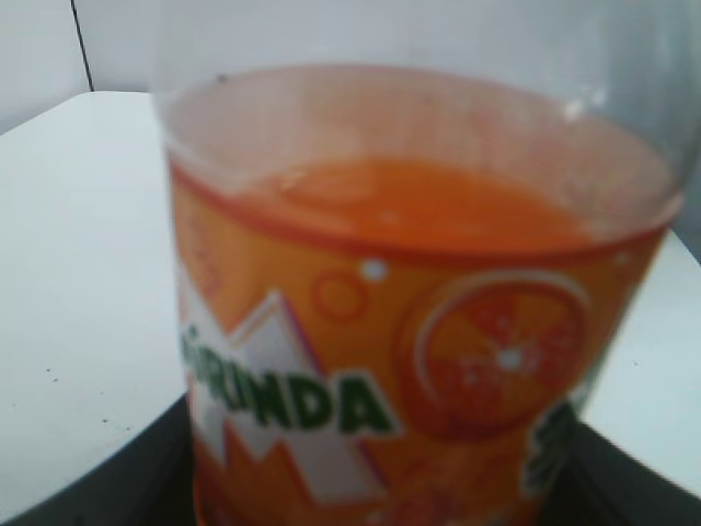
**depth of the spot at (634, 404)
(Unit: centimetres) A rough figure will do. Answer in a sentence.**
I'd say 25 cm.

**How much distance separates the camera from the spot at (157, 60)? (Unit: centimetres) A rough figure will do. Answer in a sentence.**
It's roughly 58 cm from the lens.

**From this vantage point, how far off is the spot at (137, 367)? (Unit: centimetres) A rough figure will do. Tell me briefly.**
About 25 cm.

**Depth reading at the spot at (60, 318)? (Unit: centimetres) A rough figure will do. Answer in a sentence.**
That's 28 cm.

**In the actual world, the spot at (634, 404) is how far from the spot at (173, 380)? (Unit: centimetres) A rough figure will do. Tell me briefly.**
approx 21 cm

